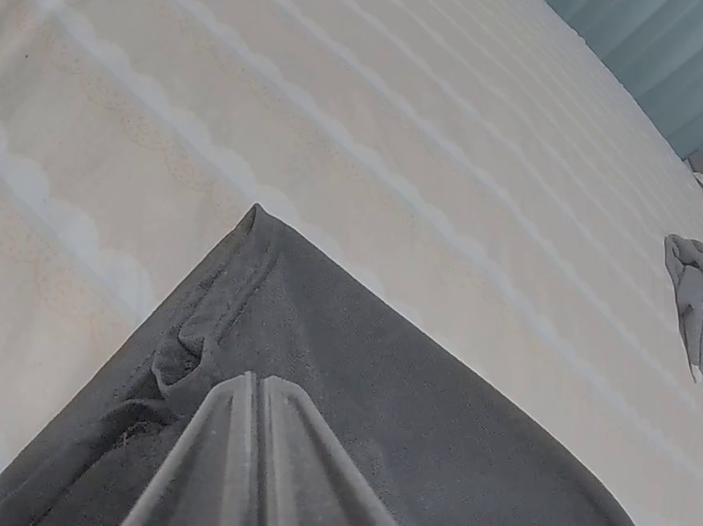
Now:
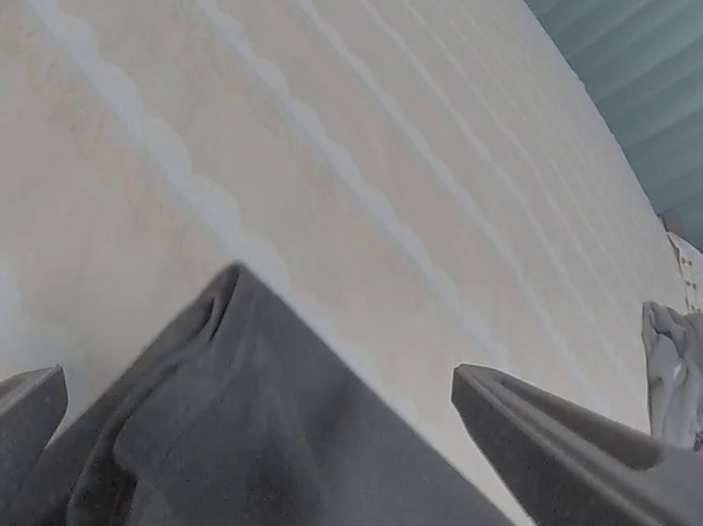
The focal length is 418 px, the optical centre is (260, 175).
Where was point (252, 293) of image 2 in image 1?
[270, 225]
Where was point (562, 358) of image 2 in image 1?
[571, 282]
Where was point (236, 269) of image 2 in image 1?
[254, 210]
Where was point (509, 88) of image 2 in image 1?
[496, 51]
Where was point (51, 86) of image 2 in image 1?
[100, 94]
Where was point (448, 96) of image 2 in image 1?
[430, 65]
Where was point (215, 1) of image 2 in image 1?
[214, 15]
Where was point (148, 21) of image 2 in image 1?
[164, 38]
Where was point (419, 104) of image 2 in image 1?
[402, 74]
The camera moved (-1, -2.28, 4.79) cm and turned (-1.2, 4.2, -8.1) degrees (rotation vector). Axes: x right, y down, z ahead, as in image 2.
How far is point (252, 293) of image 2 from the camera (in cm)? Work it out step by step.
Same point in image 1: (270, 225)
Lens distortion: small
With the camera's turn undone = (270, 225) rotated by (1.2, -4.2, 8.1) degrees = (233, 215)
Disparity in y = 215 - 293 = -78 px
Pixels from centre = 215 - 175 = 40 px
Depth = (focal length * move down - pixels from centre * move ahead) / disparity = (418 * (-2.28) - 40 * 4.79) / (-78) = (-953.04 - 191.6) / (-78) = -1144.64 / (-78) = 14.7 cm
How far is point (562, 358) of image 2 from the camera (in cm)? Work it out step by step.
Same point in image 1: (571, 282)
Lens distortion: too large to triangulate
Depth by eye ≈ 25.2 cm
